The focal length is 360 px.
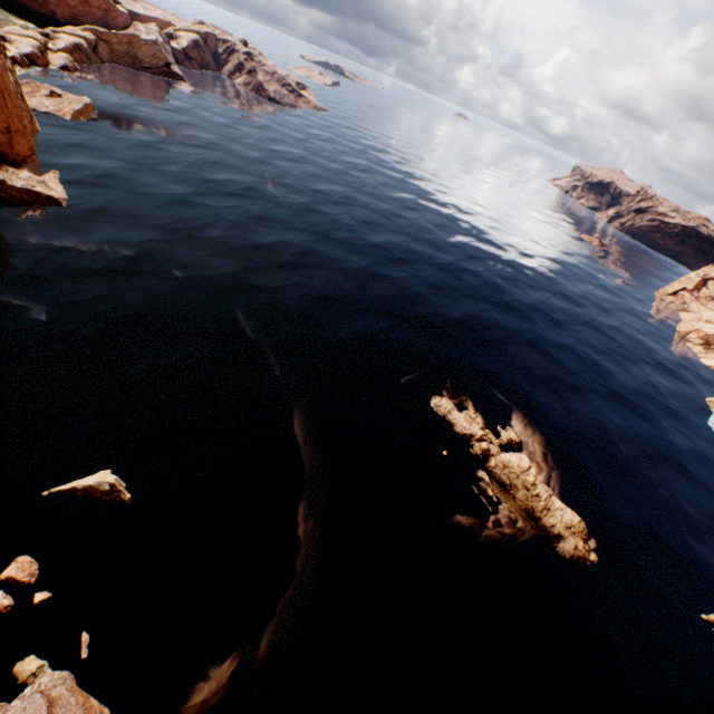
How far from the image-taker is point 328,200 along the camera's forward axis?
221 feet

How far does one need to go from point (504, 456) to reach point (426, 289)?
1137 inches

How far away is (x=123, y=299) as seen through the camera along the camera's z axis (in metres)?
32.8

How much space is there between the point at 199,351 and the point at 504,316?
1728 inches

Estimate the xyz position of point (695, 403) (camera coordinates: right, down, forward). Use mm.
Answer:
(50682, 6930, 53438)

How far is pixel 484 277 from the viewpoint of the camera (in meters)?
63.6

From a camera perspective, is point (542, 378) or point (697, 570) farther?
point (542, 378)

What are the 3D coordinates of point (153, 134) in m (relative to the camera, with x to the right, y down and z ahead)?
(-36.50, -39.90, 64.00)

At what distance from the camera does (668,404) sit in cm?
5056

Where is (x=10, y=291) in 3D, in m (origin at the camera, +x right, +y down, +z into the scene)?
(-28.67, -5.40, 29.55)

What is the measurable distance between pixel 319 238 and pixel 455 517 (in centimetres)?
4297

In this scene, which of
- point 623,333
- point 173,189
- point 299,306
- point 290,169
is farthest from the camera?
point 290,169

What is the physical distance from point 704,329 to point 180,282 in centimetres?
9290

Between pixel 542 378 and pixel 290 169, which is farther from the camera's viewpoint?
pixel 290 169

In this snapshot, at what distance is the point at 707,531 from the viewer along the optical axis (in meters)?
34.5

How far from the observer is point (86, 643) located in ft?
54.1

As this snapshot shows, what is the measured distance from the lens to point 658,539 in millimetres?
31844

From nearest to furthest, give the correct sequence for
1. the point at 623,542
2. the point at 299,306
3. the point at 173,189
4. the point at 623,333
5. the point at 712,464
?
the point at 623,542
the point at 299,306
the point at 712,464
the point at 173,189
the point at 623,333

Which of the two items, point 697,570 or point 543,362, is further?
point 543,362

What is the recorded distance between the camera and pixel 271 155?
75.9 meters

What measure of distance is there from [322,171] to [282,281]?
48.4m

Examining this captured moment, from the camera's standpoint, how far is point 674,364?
61.6m

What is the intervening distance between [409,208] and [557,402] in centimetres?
5459
